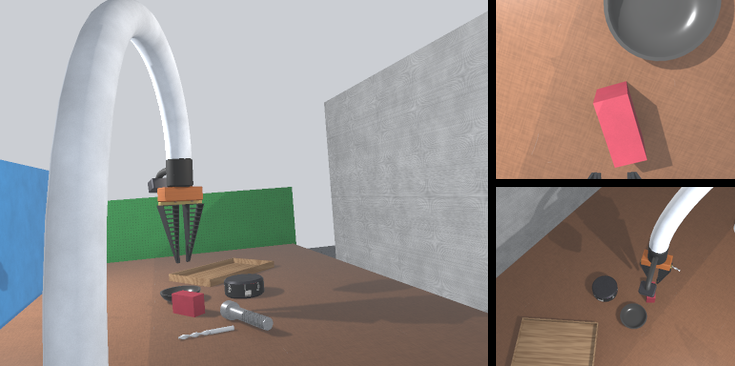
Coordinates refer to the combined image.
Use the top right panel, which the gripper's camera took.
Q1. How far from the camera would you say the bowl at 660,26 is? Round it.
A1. 22 centimetres

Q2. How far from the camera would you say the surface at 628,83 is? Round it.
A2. 24 centimetres

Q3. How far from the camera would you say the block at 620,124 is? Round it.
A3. 21 centimetres

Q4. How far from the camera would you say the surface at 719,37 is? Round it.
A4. 23 centimetres

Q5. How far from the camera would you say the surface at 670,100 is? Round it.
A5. 24 centimetres

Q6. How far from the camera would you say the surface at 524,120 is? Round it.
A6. 25 centimetres

